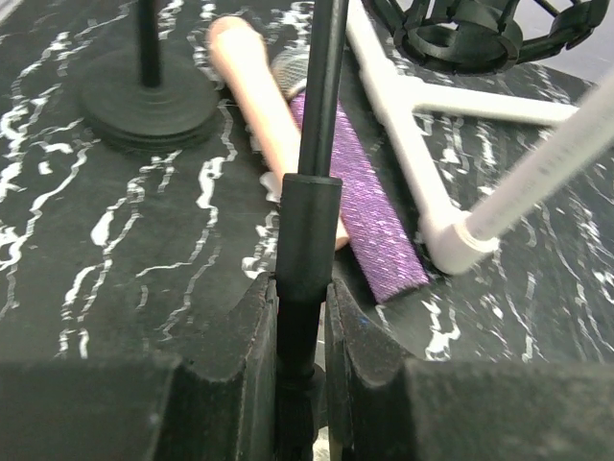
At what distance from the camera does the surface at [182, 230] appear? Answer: 285 millimeters.
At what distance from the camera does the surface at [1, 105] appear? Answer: 304 millimeters.
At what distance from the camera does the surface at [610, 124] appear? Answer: 200 millimeters.
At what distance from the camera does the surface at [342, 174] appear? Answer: 310 millimeters.
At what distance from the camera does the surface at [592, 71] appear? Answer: 597 millimeters.
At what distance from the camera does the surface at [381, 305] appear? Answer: 293 millimeters.
